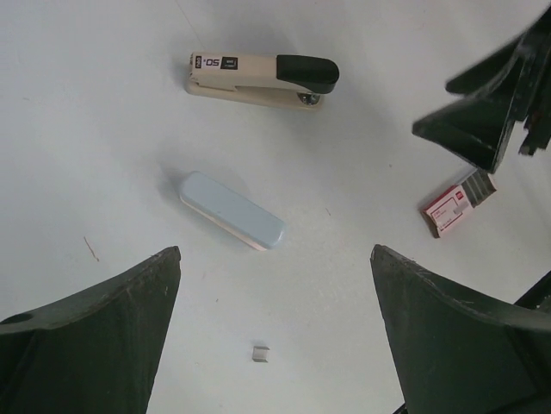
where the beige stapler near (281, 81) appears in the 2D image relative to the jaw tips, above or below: above
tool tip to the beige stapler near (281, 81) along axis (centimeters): 22.2
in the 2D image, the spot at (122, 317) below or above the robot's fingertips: below
